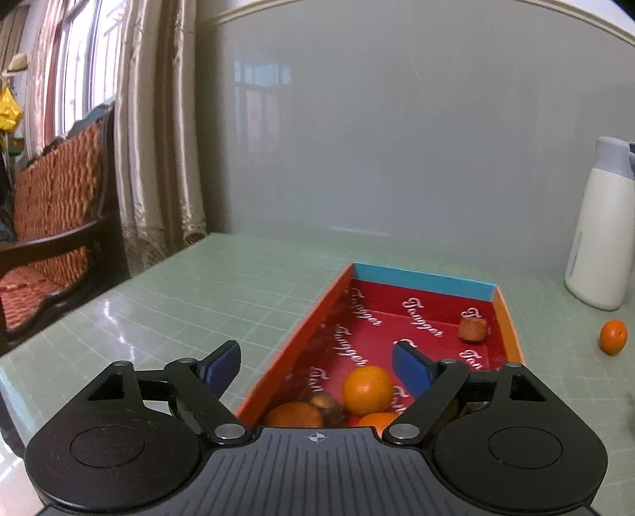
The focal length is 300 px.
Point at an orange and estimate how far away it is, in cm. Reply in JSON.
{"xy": [367, 389], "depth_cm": 18.4}
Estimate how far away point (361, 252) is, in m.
0.51
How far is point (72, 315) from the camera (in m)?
0.29
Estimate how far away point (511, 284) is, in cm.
38.3
